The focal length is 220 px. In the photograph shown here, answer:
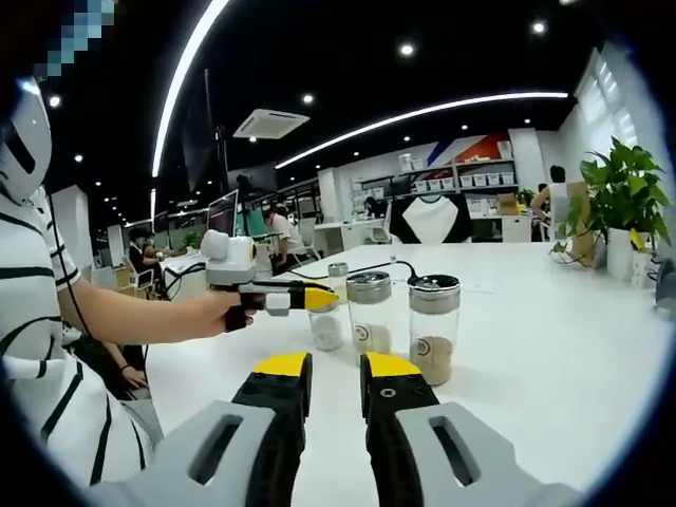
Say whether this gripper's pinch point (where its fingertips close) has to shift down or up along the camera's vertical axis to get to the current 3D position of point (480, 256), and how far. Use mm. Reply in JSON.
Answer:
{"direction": "up", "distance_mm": 47}

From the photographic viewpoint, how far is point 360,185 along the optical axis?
5.629 meters

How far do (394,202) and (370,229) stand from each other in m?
2.553

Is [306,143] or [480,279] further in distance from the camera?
[306,143]

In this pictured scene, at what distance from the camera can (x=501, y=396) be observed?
5.87 inches

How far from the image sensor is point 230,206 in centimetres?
80.2

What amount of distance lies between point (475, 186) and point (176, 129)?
5.597 metres

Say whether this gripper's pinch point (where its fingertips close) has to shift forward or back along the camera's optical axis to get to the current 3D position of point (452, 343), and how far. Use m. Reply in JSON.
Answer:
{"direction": "forward", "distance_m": 0.069}

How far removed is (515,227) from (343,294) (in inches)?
101.82

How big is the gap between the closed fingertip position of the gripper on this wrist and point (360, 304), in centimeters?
12.3

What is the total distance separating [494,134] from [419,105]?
198.5cm

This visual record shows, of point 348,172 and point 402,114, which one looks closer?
point 402,114

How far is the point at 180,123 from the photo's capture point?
2210mm

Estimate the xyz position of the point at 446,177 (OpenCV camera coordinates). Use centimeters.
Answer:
(253.4, -173.2, 444.6)

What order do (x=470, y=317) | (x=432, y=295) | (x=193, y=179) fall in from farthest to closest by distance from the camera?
(x=193, y=179), (x=470, y=317), (x=432, y=295)

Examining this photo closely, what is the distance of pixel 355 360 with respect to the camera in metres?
0.283

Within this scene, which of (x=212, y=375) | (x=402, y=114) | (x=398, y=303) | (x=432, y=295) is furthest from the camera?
(x=402, y=114)

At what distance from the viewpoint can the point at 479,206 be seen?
2480 millimetres

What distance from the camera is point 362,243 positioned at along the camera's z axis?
376.8 centimetres

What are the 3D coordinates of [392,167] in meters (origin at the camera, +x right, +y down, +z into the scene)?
(1.443, -2.185, 5.228)

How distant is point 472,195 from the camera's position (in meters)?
4.005

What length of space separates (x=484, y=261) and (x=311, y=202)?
5.662 meters

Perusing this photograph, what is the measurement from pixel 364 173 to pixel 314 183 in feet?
4.584

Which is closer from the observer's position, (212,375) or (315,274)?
(212,375)

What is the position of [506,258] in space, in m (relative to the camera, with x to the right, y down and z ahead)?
(0.578, 0.015, 0.592)

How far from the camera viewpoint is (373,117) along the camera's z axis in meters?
3.808

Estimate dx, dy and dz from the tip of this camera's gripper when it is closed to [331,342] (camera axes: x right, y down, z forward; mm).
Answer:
(-18, 78, 188)
